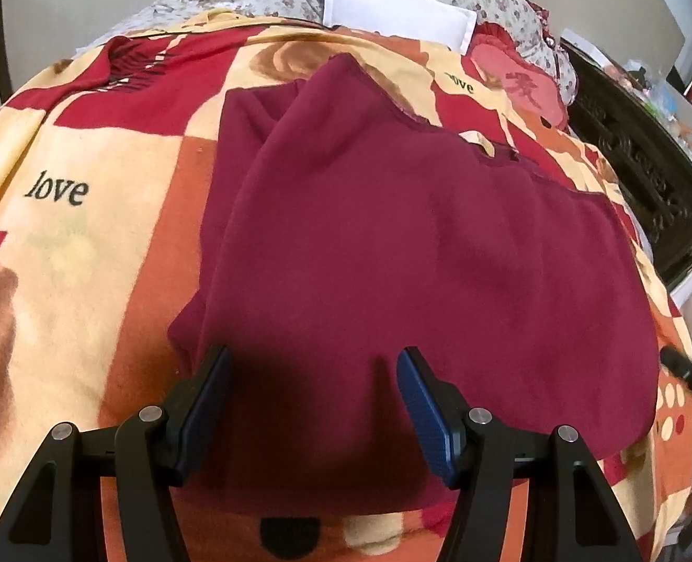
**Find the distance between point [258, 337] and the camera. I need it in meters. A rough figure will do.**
0.12m

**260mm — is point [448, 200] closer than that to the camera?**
yes

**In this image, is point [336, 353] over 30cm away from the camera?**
no

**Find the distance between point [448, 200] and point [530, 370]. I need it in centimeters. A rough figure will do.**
10cm

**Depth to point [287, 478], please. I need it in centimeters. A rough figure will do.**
10cm

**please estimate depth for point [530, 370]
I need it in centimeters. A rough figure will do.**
14cm

